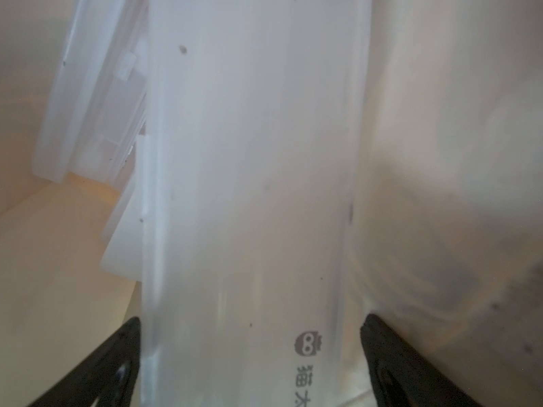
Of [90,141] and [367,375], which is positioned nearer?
[367,375]

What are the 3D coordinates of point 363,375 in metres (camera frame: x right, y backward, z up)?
(0.041, -0.108, -0.072)

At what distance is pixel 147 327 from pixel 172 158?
6.4 centimetres

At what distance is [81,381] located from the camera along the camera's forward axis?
0.061m

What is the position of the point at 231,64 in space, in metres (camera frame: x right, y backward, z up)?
(-0.015, -0.083, 0.048)

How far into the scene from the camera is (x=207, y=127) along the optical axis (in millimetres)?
84

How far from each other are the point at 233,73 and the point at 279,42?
0.021m

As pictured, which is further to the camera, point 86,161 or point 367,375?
point 86,161

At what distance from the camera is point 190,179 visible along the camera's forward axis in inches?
3.31

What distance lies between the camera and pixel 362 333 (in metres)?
0.103

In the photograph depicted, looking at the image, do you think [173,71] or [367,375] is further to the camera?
[367,375]

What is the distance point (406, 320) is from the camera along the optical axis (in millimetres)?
92

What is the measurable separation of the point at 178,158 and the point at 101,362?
0.067m

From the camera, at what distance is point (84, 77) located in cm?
14.4

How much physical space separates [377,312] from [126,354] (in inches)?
3.91

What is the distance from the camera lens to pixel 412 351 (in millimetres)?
79

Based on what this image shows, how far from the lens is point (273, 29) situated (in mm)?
85
